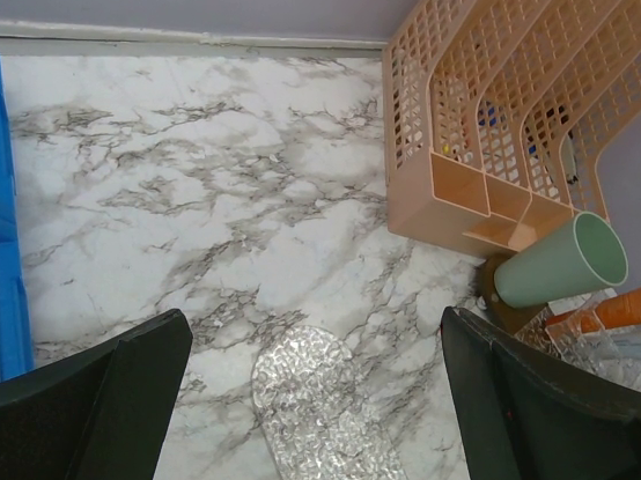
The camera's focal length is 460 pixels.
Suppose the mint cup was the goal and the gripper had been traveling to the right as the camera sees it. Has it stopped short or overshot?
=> Stopped short
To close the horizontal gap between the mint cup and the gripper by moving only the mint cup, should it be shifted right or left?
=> Left
